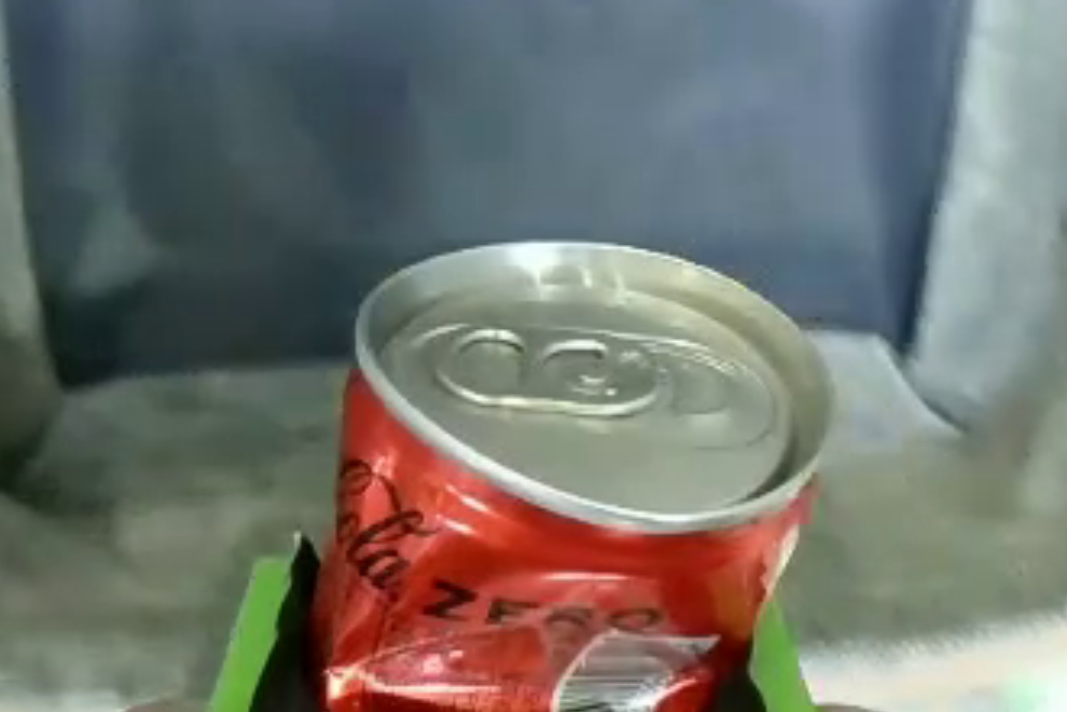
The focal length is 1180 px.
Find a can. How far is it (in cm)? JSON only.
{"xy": [583, 428], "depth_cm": 11.5}
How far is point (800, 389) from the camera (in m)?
0.12
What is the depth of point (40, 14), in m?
0.22
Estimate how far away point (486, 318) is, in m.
0.13
